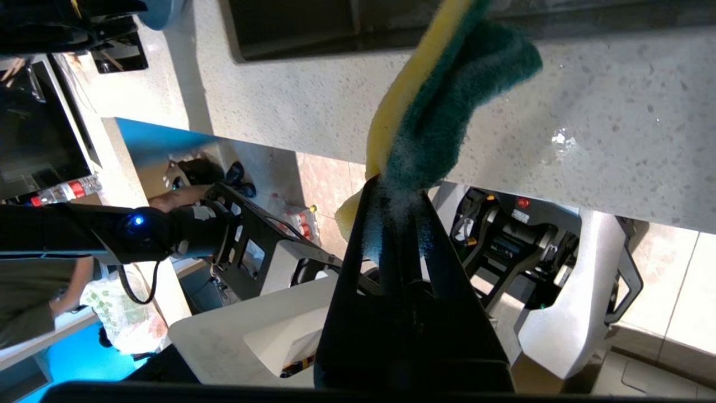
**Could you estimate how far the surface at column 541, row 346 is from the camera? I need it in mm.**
The z-distance from the camera to the surface at column 541, row 346 is 1045 millimeters.

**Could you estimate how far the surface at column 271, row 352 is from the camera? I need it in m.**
In this image, the depth of the surface at column 271, row 352 is roughly 0.358 meters.

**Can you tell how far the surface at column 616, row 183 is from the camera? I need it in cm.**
The distance between the lens and the surface at column 616, row 183 is 20.9 centimeters.

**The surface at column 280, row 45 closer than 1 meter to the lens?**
Yes.

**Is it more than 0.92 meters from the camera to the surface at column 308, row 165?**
Yes.

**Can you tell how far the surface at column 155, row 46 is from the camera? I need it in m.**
The distance from the camera to the surface at column 155, row 46 is 0.563 meters.

